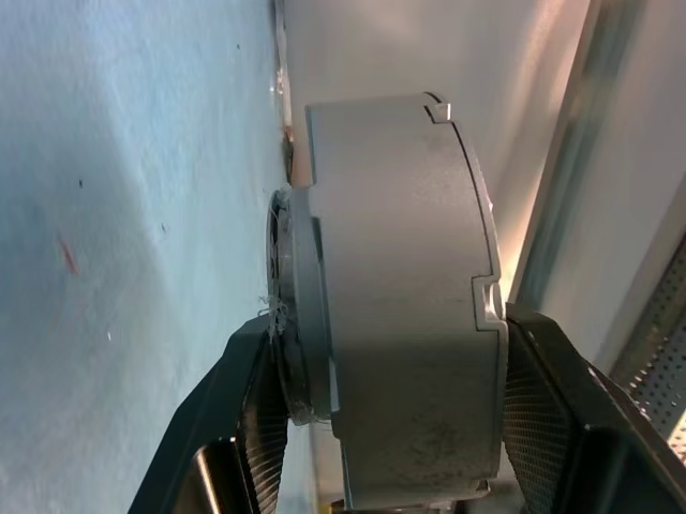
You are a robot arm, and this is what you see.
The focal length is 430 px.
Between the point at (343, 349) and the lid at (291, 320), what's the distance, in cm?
Straight line: 1.2 centimetres.
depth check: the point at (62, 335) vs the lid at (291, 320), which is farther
Probably the point at (62, 335).
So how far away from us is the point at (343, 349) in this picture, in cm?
7.4 centimetres, roughly.
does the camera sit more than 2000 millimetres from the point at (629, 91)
no
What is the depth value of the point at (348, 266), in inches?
About 3.0 inches from the camera.
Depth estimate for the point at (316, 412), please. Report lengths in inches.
That's 3.2 inches.
